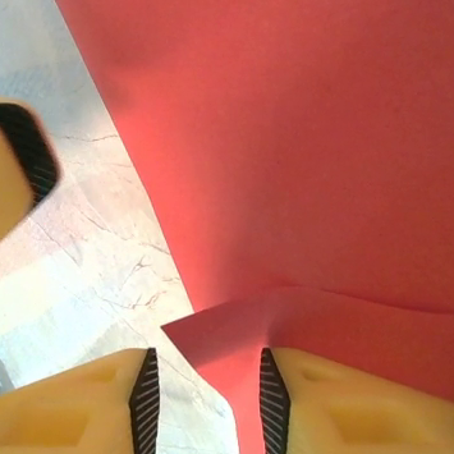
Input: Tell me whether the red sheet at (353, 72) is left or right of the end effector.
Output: right
